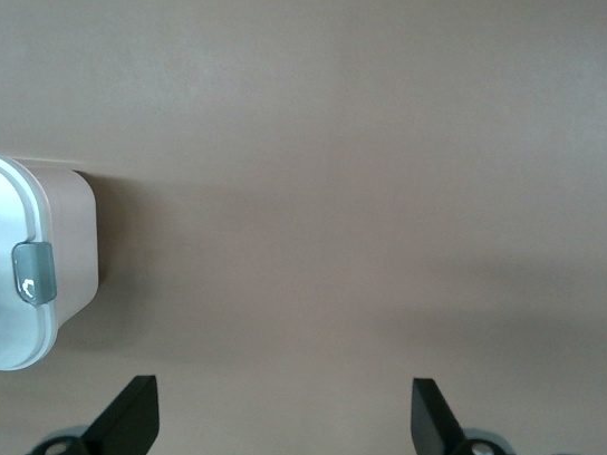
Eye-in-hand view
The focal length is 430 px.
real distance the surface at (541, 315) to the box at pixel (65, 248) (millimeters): 599
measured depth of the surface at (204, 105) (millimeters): 554
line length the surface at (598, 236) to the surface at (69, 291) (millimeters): 655
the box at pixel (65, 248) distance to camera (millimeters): 496
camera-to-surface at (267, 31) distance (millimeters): 530
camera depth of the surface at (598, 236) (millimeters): 535
